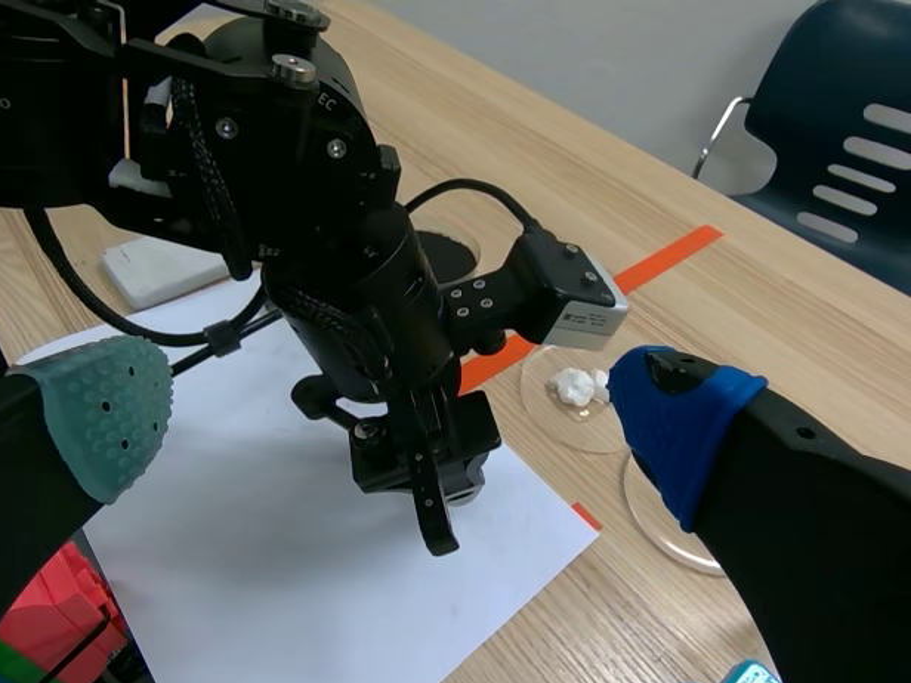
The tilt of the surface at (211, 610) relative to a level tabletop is 0 deg.
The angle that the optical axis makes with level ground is 46 deg.
